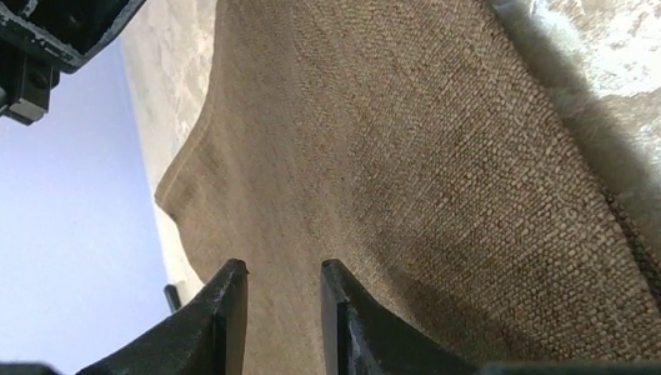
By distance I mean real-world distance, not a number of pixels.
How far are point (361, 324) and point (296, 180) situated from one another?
10.7 centimetres

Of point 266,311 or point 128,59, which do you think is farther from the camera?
point 128,59

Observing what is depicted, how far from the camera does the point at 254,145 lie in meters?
0.231

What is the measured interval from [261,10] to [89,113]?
0.471 m

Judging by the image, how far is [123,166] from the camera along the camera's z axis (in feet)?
2.050

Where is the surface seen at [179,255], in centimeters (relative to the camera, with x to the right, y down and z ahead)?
(-15.0, 6.8, 52.6)

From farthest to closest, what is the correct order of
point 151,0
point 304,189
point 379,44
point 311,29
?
point 151,0 > point 304,189 > point 311,29 > point 379,44

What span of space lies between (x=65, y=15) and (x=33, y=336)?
60.6cm

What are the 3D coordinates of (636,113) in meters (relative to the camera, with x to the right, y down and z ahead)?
(0.044, -0.011, 0.083)

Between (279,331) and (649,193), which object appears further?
(279,331)

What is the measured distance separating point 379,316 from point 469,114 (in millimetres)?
43

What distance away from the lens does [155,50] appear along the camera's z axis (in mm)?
390

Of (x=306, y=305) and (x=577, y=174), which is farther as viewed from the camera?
(x=306, y=305)

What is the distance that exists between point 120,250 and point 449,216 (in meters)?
0.608

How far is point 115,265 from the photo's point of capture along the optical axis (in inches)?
25.77

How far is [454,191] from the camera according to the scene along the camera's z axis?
0.118m

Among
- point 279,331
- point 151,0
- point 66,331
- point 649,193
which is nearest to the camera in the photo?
point 649,193

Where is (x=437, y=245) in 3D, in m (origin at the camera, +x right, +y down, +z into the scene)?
(0.024, 0.013, 0.127)

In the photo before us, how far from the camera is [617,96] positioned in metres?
0.085

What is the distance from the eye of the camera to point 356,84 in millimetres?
145

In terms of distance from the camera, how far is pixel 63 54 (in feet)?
0.514

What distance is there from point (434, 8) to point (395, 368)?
7.2cm

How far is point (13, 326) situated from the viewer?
2.030 feet
